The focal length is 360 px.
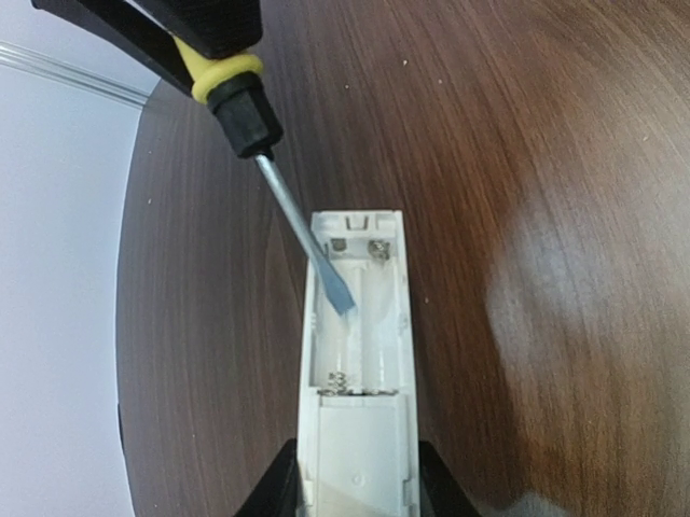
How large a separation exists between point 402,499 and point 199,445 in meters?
0.252

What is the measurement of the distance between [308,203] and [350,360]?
133 millimetres

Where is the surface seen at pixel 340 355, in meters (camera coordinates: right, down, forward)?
(-0.004, 0.023, 0.094)

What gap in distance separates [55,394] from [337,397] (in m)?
0.555

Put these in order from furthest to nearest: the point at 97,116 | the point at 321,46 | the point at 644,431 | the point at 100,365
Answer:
the point at 97,116, the point at 100,365, the point at 321,46, the point at 644,431

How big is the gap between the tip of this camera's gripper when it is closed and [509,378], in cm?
6.4

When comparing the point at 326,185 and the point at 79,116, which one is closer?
the point at 326,185

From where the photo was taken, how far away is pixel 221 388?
0.800ft

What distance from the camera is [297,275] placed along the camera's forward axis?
206mm

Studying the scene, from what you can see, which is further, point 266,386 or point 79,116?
point 79,116

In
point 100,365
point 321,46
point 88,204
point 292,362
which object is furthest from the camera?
point 88,204

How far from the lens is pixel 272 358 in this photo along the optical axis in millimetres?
210

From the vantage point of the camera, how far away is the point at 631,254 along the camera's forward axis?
0.099 meters

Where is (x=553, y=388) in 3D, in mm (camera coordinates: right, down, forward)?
(70, 42, 110)

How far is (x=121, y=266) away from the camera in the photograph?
1.624 ft

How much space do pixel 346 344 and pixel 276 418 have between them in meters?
0.133

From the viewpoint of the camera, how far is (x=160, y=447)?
31.8cm

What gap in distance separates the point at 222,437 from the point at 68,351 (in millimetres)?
389

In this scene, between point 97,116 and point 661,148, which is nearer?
point 661,148

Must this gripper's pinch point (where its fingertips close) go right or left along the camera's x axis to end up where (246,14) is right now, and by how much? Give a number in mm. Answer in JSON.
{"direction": "left", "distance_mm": 27}

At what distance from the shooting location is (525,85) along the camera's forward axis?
0.131m

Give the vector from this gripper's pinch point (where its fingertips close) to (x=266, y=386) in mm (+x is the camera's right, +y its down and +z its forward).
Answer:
(-54, 18, 116)

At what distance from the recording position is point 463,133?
0.149 metres

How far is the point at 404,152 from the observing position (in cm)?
16.8

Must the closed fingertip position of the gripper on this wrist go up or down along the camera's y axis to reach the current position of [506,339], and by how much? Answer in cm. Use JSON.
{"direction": "up", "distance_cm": 2.7}

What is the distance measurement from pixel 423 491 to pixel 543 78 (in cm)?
15.7

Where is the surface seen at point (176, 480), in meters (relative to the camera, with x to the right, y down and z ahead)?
(-0.175, 0.209, 0.287)
